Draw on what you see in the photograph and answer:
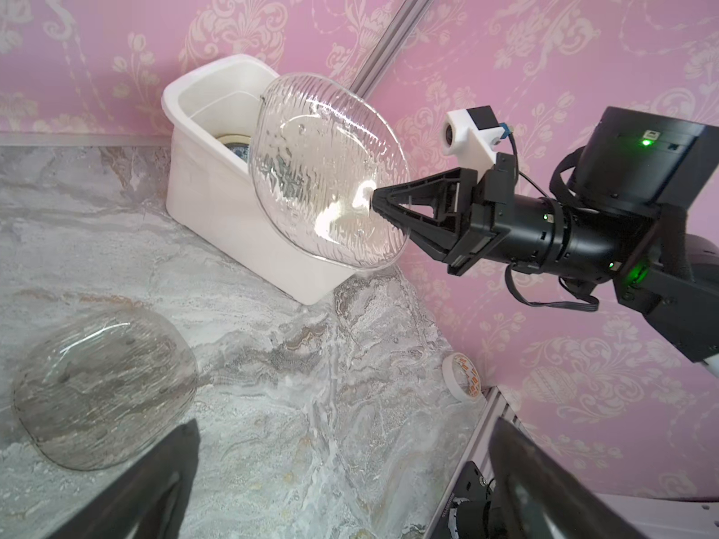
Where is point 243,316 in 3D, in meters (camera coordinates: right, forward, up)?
(-0.172, 0.441, -0.065)

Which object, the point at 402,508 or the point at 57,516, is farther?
the point at 402,508

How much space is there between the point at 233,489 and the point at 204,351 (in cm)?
15.4

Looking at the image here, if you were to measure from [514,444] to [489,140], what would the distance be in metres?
0.269

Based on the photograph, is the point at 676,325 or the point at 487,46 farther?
the point at 487,46

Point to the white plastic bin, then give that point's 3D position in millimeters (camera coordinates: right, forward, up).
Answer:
[215,79], at (-197, 398, 242)

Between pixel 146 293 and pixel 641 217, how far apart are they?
1.665 feet

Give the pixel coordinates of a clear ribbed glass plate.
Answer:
(326, 172)

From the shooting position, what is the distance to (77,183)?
386mm

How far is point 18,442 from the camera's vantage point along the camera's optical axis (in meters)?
0.257

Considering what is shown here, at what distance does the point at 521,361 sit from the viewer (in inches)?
27.33

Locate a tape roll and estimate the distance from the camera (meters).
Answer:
(462, 382), 0.651 meters

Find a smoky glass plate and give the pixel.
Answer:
(103,387)

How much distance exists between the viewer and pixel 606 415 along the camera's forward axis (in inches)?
24.66

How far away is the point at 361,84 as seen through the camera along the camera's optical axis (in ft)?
2.339

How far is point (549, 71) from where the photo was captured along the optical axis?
1.762ft

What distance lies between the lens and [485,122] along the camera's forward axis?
0.289 m

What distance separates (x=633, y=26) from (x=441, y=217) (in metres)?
0.504

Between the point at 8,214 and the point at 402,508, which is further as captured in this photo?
the point at 402,508

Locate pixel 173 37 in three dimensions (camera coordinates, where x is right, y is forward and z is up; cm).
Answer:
(-26.3, 40.9, 30.6)

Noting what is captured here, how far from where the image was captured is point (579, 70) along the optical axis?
1.691 ft
